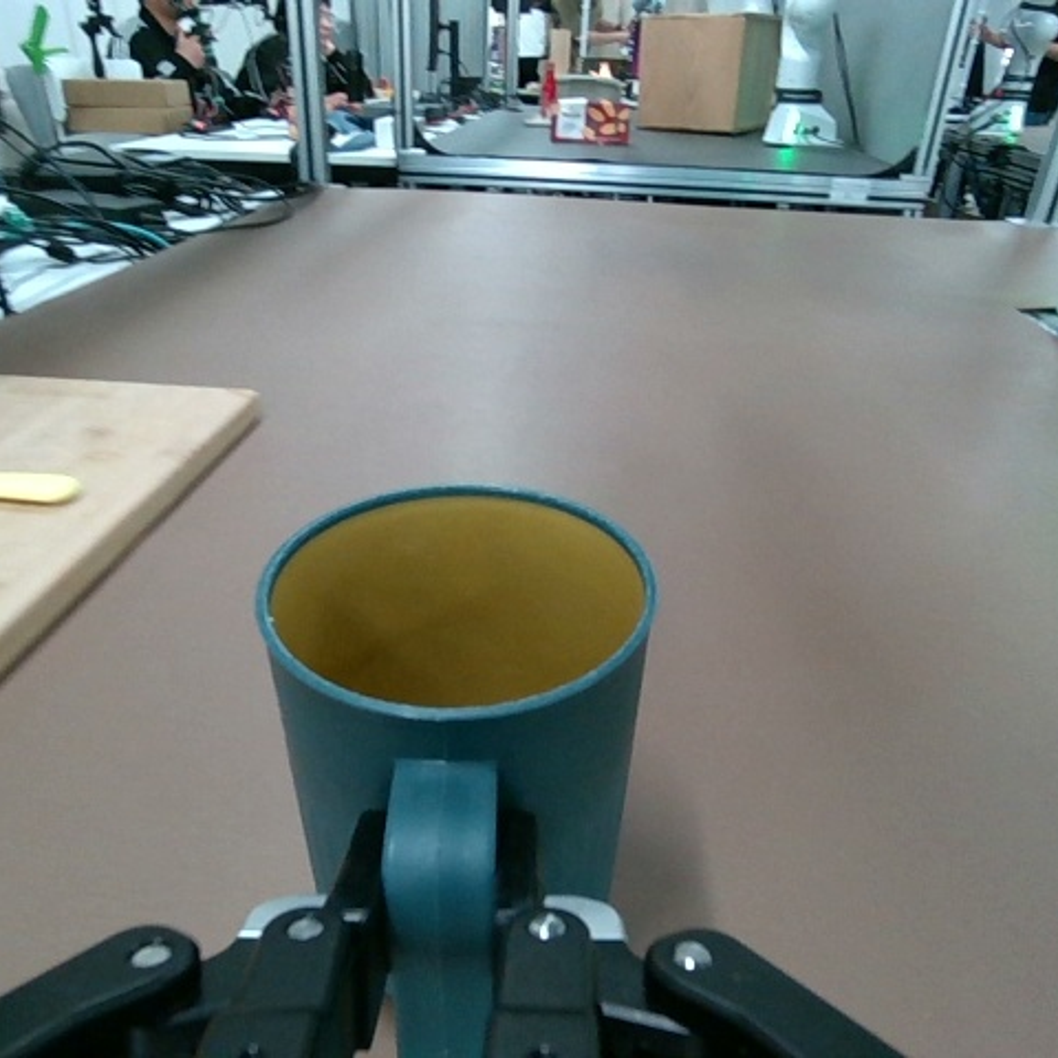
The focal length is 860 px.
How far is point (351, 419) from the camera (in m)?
0.546
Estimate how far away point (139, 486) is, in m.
0.418
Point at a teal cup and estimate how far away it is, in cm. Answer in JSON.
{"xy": [455, 629], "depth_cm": 20.4}
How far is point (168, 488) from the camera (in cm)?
42.8
